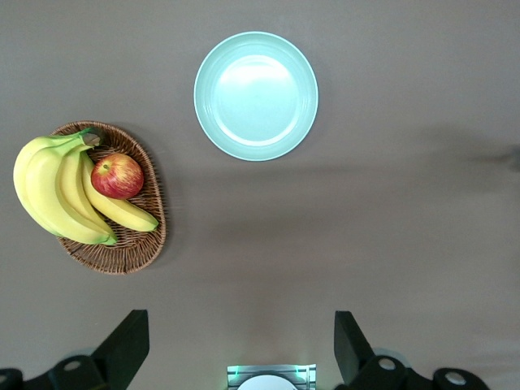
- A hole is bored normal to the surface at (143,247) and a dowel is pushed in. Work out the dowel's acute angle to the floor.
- 63 deg
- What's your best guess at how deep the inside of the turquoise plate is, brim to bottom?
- 19 millimetres
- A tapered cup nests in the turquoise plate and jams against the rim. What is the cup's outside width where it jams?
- 185 millimetres
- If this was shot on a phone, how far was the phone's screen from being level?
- 16 deg
